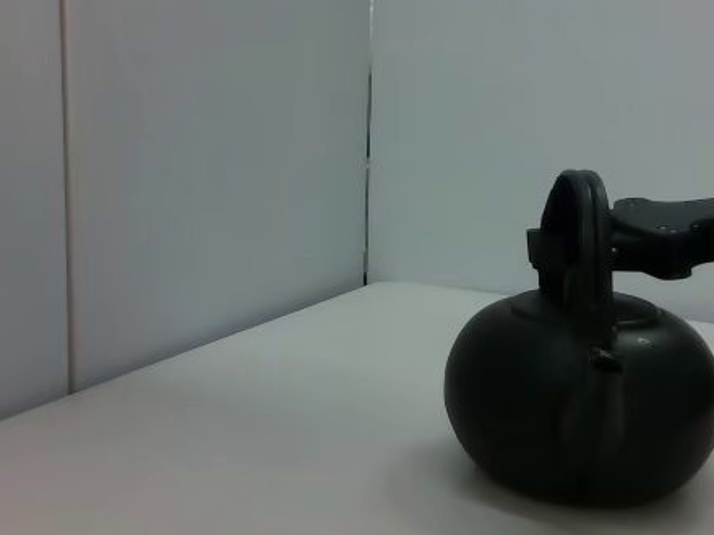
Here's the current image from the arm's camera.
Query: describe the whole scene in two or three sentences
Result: The view is of a plain white surface enclosed by pale grey-white panels that meet at a corner. A rounded black object stands on the right side, with a black mechanical part coming in from the right edge near its top. The left side of the surface is empty.
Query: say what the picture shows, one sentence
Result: A round black object with an upright loop-like part on top sits on a white surface, with pale panels behind it and a black mechanical part reaching in from the right.
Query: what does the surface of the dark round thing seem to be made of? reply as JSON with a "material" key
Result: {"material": "smooth dark plastic, rubber or metal, hard to tell which"}
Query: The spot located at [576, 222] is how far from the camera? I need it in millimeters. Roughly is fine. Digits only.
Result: 459
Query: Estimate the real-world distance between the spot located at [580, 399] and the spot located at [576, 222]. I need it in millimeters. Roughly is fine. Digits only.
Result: 81
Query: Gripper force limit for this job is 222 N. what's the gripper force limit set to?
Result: The gripper force limit is 222 N.
